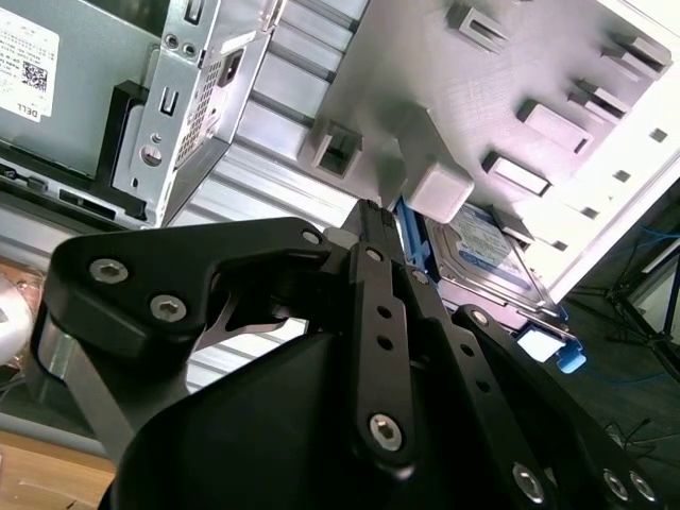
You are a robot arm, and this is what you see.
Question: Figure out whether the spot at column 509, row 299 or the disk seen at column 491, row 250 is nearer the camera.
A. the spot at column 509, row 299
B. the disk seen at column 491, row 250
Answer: A.

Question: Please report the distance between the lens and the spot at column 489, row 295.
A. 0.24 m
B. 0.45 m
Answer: A.

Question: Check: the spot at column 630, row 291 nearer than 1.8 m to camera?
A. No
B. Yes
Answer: B.

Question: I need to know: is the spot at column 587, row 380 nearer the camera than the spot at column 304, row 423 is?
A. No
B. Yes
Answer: A.

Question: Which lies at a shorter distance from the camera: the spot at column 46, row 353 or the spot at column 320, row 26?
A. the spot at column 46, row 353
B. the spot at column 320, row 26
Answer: A.

